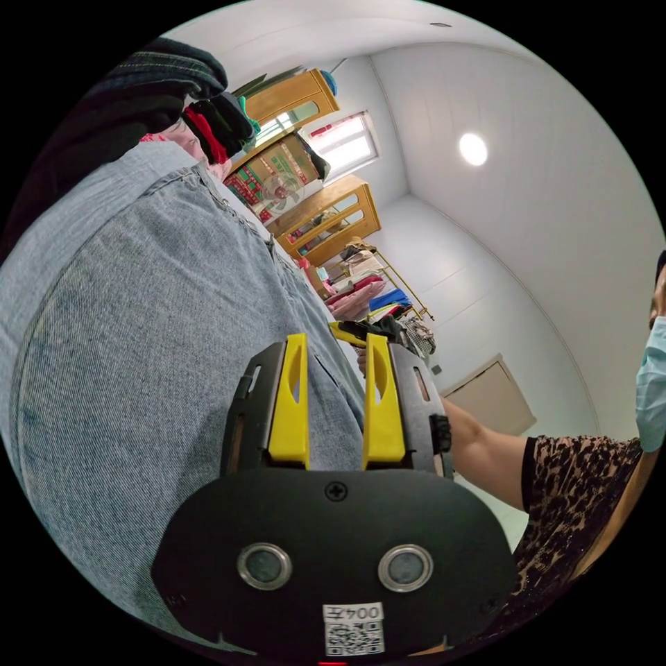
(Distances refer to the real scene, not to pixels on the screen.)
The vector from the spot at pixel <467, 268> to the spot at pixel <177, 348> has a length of 132 inches.
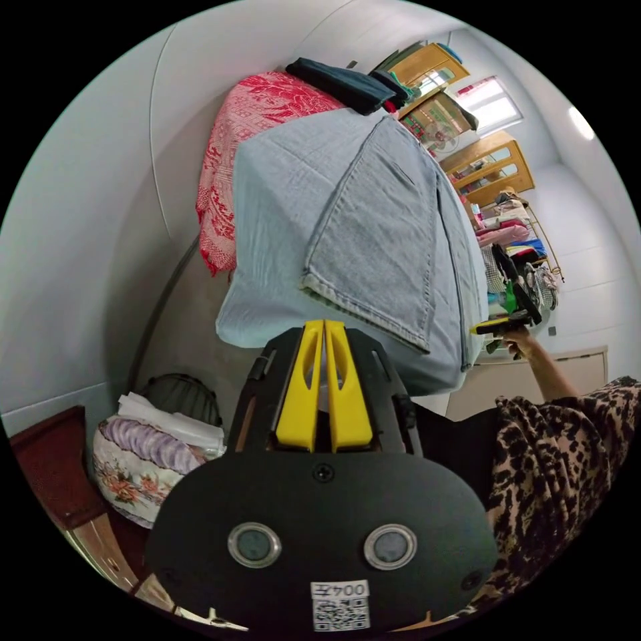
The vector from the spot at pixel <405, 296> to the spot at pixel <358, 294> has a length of 4 inches.
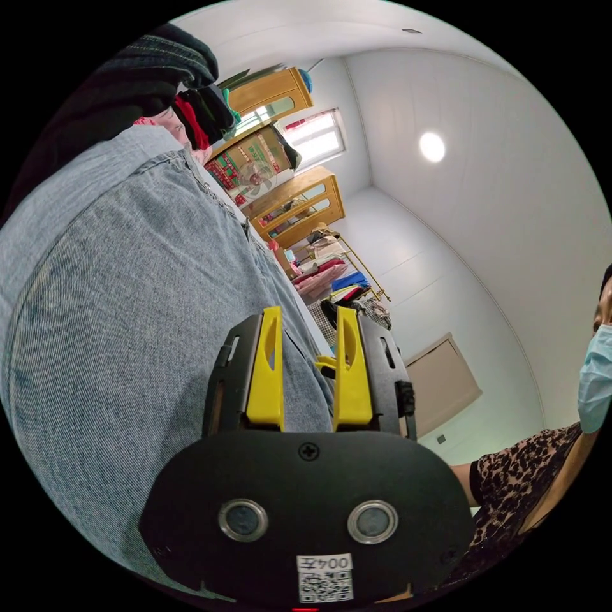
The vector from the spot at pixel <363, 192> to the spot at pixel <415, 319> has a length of 121 inches.
